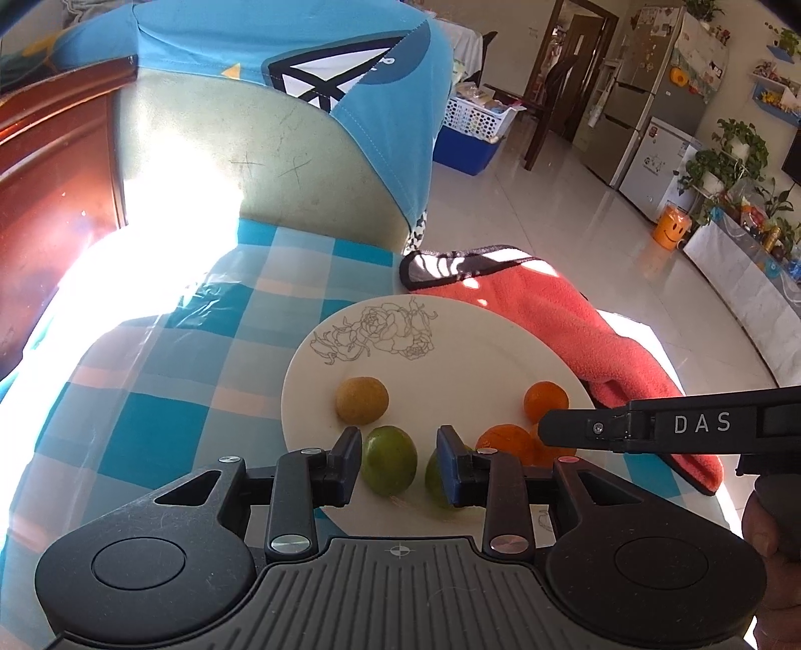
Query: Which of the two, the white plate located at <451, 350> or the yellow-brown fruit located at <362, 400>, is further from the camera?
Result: The white plate, by depth.
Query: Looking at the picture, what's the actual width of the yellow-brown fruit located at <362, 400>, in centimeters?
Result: Around 2.9 cm across.
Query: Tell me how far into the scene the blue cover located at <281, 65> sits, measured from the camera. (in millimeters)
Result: About 229 mm from the camera.
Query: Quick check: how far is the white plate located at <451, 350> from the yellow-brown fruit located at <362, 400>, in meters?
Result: roughly 0.096 m
